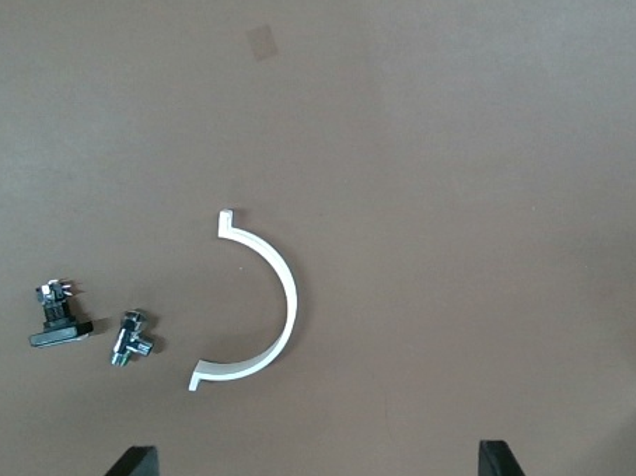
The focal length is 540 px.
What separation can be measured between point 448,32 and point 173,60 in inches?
10.52

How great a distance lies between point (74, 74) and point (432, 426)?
517 millimetres

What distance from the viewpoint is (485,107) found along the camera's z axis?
527 millimetres

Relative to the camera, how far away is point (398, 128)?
0.535 metres

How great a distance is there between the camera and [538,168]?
21.03 inches

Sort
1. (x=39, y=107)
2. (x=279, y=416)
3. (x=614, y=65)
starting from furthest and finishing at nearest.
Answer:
(x=279, y=416) → (x=39, y=107) → (x=614, y=65)

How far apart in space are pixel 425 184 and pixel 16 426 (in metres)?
0.519

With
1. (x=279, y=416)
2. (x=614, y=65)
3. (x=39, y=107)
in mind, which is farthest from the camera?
(x=279, y=416)

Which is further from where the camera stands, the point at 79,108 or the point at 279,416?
the point at 279,416

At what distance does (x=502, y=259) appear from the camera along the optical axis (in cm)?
55.2

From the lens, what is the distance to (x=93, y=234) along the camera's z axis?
1.875ft

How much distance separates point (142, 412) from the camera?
1.982ft

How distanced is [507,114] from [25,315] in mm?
540

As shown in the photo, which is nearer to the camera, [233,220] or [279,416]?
[233,220]

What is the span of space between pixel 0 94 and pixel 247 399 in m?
0.395

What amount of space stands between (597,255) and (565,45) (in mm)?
214

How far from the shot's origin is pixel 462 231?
55.0 centimetres

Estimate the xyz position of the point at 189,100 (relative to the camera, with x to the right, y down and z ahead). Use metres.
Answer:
(-0.124, -0.135, 0.542)

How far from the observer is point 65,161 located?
1.838 feet

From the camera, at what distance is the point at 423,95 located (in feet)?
1.734

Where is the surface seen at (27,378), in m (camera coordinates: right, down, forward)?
(-0.314, 0.153, 0.604)

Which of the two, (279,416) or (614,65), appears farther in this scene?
(279,416)

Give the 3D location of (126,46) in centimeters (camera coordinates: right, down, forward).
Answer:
(-18.3, -18.4, 53.7)
